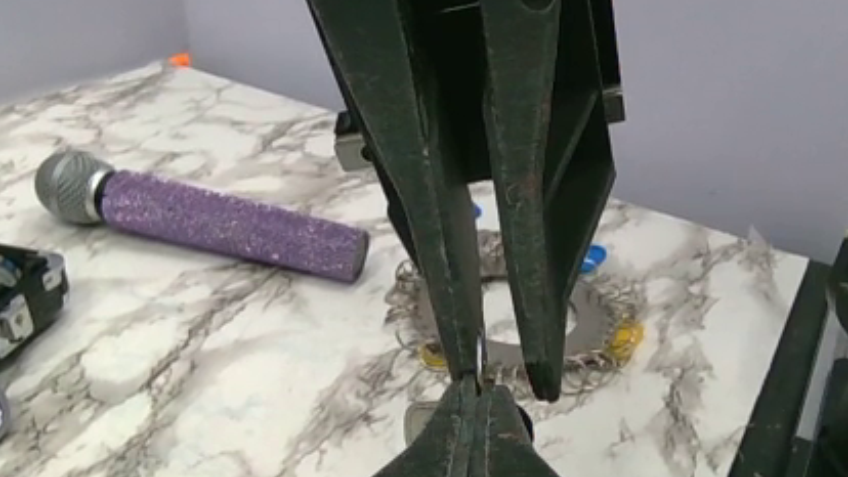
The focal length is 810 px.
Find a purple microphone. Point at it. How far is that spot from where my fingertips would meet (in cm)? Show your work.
Where the fingertips would meet: at (479, 405), depth ≈ 14.9 cm
Purple microphone: at (78, 187), depth ≈ 54.7 cm
Ahead = object depth - fingertip depth = 54.7 - 14.9 = 39.8 cm
Right of the fingertips ≈ -29.2 cm
Down from the fingertips ≈ -9.9 cm
Distance = sqrt(ahead^2 + right^2 + down^2) = sqrt(39.8^2 + (-29.2)^2 + (-9.9)^2) = 50.3 cm
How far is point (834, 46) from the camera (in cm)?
62.7
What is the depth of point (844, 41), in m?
0.623
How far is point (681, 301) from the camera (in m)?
0.583
